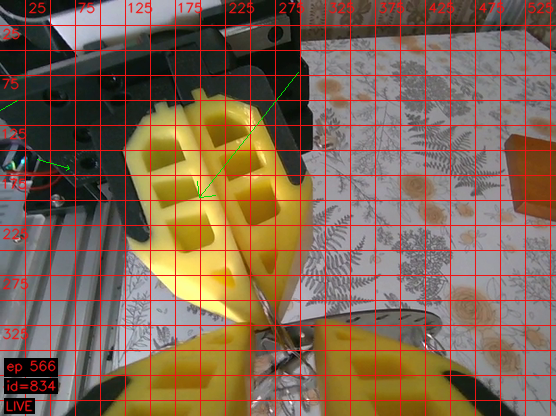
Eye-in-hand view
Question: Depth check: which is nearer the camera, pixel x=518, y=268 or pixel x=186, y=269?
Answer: Pretty sure it's pixel x=186, y=269.

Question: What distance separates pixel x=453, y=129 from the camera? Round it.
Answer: I'd estimate 0.46m.

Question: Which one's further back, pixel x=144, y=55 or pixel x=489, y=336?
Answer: Pixel x=489, y=336, by depth.

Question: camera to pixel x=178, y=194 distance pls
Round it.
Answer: It's about 0.10m away.

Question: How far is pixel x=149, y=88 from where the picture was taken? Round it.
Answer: Its depth is about 0.10m.

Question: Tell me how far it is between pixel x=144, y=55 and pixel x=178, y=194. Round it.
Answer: Best guess: 0.04m.

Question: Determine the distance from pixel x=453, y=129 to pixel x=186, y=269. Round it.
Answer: 0.47m or so.

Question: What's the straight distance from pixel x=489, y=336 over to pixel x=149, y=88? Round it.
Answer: ~0.32m

